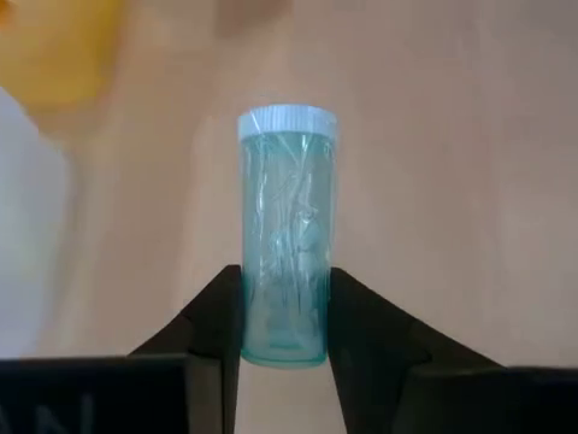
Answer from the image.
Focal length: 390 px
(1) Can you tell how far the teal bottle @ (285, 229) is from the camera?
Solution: 9.4 cm
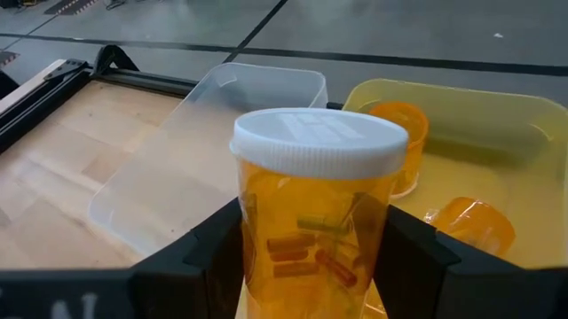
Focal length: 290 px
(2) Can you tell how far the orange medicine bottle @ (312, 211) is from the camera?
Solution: 6.9 cm
